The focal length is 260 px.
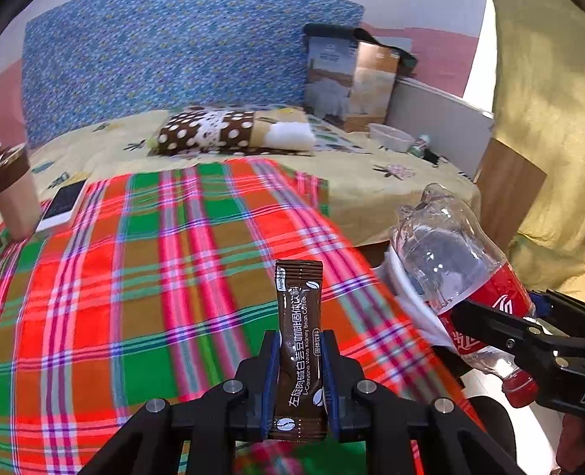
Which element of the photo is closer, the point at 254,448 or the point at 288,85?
the point at 254,448

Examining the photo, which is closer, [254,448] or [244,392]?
[244,392]

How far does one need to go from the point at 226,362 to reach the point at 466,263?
173 mm

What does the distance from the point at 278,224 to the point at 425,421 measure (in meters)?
0.262

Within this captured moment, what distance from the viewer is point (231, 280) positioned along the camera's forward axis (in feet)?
0.756

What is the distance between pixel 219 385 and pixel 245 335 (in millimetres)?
119

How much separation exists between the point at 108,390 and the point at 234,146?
68.4 cm

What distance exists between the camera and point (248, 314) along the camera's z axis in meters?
0.204

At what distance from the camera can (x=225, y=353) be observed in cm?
17.4

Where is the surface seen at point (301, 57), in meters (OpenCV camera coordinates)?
(0.037, -1.045, 1.207)

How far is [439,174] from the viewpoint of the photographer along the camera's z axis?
2.932 ft

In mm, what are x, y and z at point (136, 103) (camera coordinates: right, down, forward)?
(-781, -708, 994)

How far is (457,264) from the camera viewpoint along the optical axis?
121 millimetres

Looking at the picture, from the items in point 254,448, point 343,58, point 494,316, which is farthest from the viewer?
point 343,58

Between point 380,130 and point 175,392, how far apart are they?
4.260ft

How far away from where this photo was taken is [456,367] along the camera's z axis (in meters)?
0.213

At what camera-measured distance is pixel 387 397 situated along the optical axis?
0.064 meters

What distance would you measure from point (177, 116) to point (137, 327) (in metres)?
0.780

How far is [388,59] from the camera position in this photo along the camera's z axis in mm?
979

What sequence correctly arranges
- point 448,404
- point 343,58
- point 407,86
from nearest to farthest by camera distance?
1. point 448,404
2. point 343,58
3. point 407,86

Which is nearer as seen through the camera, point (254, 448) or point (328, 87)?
point (254, 448)

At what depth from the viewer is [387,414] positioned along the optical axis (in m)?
0.057

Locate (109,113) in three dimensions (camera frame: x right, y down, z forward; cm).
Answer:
(-91.7, -66.6, 94.0)
